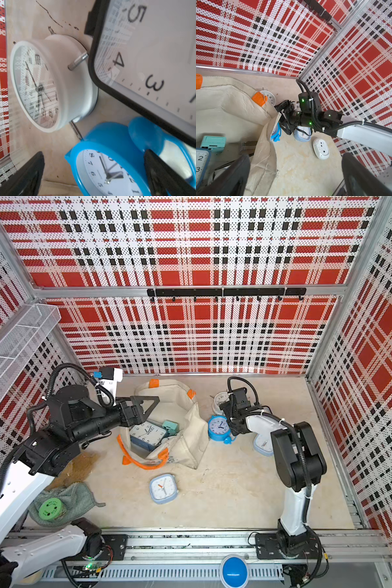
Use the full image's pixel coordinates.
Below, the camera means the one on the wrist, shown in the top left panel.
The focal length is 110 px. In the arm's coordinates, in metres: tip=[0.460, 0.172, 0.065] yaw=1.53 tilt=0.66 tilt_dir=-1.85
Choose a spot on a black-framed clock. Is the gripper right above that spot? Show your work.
Black-framed clock: pixel (171, 67)
Where the gripper would land: (100, 149)
Offset right in the picture: about 0.041 m
Offset up in the picture: about 0.073 m
Picture right, in the arm's axes = (cos(yaw), sin(yaw)) = (cos(1.53), sin(1.53)) = (0.041, 0.999)
Picture up, in the arm's axes = (-sin(yaw), cos(yaw)) = (-0.999, 0.041)
Move = offset right * picture right + offset up * picture up = 0.041 * (0.041, 0.999) + 0.073 * (-0.999, 0.041) = (-0.071, 0.044) m
Target = tip + move = (0.460, 0.172) + (-0.071, 0.044) = (0.389, 0.216) m
Length of the move = sqrt((-0.071)^2 + 0.044^2) = 0.084 m
Lined up (within 0.02 m)? 0.084 >= 0.02, so no
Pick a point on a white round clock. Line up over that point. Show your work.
White round clock: pixel (42, 84)
Where the gripper would land: (100, 149)
Offset right in the picture: about -0.082 m
Offset up in the picture: about 0.049 m
Picture right, in the arm's axes = (cos(yaw), sin(yaw)) = (cos(1.53), sin(1.53)) = (0.041, 0.999)
Picture up, in the arm's axes = (-sin(yaw), cos(yaw)) = (-0.999, 0.041)
Move = offset right * picture right + offset up * picture up = -0.082 * (0.041, 0.999) + 0.049 * (-0.999, 0.041) = (-0.052, -0.080) m
Target = tip + move = (0.460, 0.172) + (-0.052, -0.080) = (0.408, 0.092) m
Length of the move = sqrt((-0.052)^2 + (-0.080)^2) = 0.095 m
Lined up before the move (within 0.02 m)? 0.095 >= 0.02, so no
